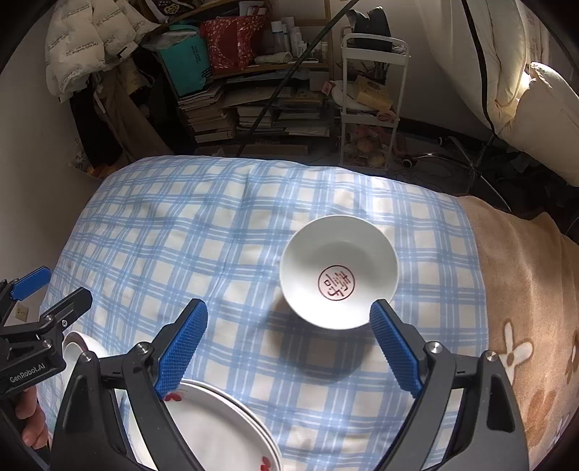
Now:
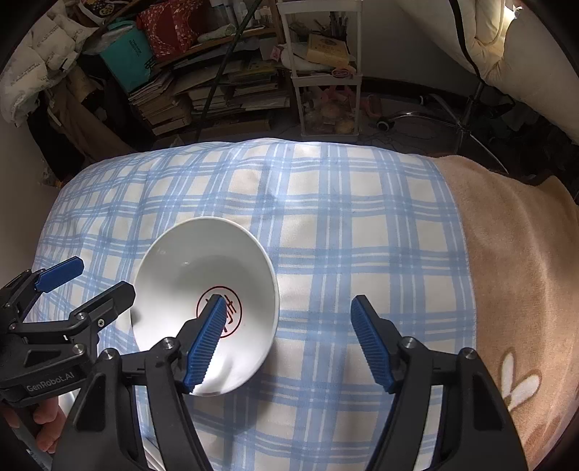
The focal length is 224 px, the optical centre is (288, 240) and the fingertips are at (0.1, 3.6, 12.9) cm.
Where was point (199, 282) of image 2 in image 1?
[322, 262]
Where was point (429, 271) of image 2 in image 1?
[457, 265]
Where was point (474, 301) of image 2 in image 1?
[484, 285]
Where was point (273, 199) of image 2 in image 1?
[365, 213]
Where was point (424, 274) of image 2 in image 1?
[455, 266]
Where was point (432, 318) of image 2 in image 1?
[462, 291]
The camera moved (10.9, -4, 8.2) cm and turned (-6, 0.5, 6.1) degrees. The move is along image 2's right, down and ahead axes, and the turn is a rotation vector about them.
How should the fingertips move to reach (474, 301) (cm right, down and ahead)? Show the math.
Same point in image 1: (484, 285)
Lens distortion: too large to triangulate
Depth ≈ 13.0 cm
Right of the camera ≈ 15.1 cm
Down from the camera ≈ 5.0 cm
Offset = (right, down, depth) - fingertips = (15.1, 5.0, 13.0) - (0.1, 3.6, 12.9) = (15.0, 1.4, 0.1) cm
If I closed now, would that point be between the fingertips? no
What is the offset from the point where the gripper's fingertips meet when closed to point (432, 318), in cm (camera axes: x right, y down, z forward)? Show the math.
Same point in image 1: (462, 291)
Lens distortion: noticeable, but triangulation still works here
With the camera's turn undone = (462, 291) rotated by (6, -0.5, -6.1) degrees = (460, 248)
Parallax in y = 248 - 318 = -70 px
Pixels from centre = 248 - 240 = 8 px
Depth = (focal length · move down - pixels from centre · move ahead) / parallax = (224 · (-4) - 8 · 8.2) / (-70) = (-896 - 65.6) / (-70) = -961.6 / (-70) = 13.7 cm
Right of the camera ≈ 11.0 cm
Down from the camera ≈ 5.9 cm
Offset = (right, down, depth) - fingertips = (11.0, 5.9, 13.7) - (0.1, 3.6, 12.9) = (10.9, 2.3, 0.8) cm
If I closed now, would that point be between the fingertips? no
